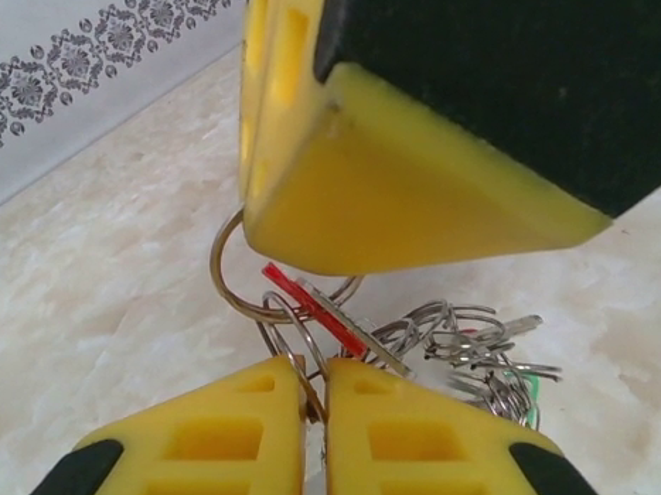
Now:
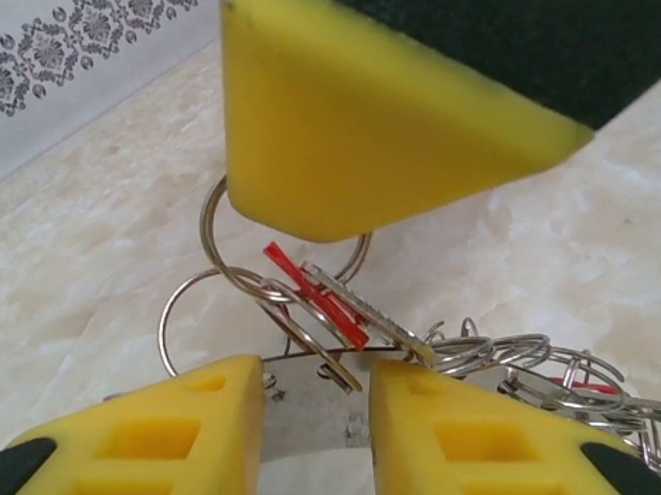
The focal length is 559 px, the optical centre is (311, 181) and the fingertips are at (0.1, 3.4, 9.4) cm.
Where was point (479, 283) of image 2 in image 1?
[485, 288]
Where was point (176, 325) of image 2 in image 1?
[204, 324]
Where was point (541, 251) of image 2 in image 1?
[543, 258]
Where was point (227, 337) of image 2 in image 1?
[251, 335]
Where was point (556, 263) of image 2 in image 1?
[557, 270]
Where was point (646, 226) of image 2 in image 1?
[641, 237]
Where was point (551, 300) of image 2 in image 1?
[551, 304]
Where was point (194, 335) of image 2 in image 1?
[221, 333]
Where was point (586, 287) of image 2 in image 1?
[584, 293]
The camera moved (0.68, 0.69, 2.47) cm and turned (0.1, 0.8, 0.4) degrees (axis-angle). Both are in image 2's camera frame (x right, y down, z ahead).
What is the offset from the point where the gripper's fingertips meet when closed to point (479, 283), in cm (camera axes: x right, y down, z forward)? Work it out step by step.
In image 1: (485, 288)
Lens distortion: small
With the camera's turn undone = (485, 288) rotated by (-0.1, -0.8, -0.4) degrees = (477, 287)
Shift in y = 287 - 283 = 4 px, too small to triangulate
Estimated depth ≈ 28.1 cm
Right of the camera = (x - centre x) * depth / focal length = (479 - 311) * 28.1 / 559 = 8.4 cm
Down from the camera = (y - centre y) * depth / focal length = (283 - 181) * 28.1 / 559 = 5.1 cm
From the fingertips = (right, down, depth) - fingertips = (8.4, 5.1, 28.1) - (0.1, 3.4, 9.4) = (8.3, 1.7, 18.7) cm
If I closed now, would that point be between the fingertips? no
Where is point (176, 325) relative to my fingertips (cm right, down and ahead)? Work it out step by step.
In image 1: (204, 324)
Lens distortion: small
With the camera's turn undone = (204, 324) rotated by (-0.1, -0.8, -0.4) degrees = (197, 326)
Shift in x = 197 - 176 = 21 px
Pixels from centre = 197 - 311 = -114 px
Depth = (focal length * move right - pixels from centre * move ahead) / shift = (559 * 0.68 - (-114) * 2.47) / 21 = (380.12 - (-281.58)) / 21 = 661.7 / 21 = 31.5 cm
Right of the camera = (x - centre x) * depth / focal length = (176 - 311) * 31.5 / 559 = -7.6 cm
Down from the camera = (y - centre y) * depth / focal length = (325 - 181) * 31.5 / 559 = 8.1 cm
From the fingertips = (right, down, depth) - fingertips = (-7.6, 8.1, 31.5) - (0.1, 3.4, 9.4) = (-7.7, 4.7, 22.1) cm
If I closed now, would that point be between the fingertips? no
